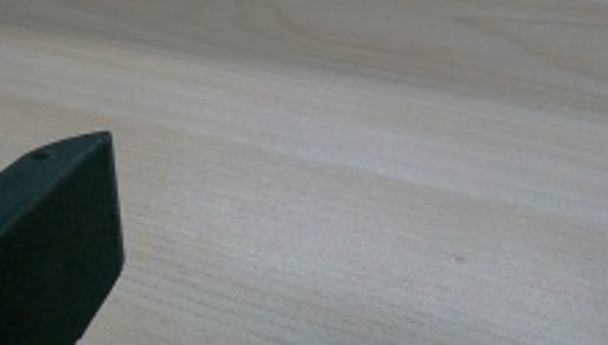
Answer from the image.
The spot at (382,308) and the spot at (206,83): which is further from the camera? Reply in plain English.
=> I think the spot at (206,83).
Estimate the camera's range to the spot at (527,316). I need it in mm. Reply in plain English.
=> About 139 millimeters.
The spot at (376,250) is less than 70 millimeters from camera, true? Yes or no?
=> no
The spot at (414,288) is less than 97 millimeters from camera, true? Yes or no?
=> no
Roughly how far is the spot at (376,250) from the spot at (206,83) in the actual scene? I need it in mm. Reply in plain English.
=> Close to 92 millimeters.
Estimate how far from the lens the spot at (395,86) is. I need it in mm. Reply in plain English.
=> 194 millimeters from the camera.
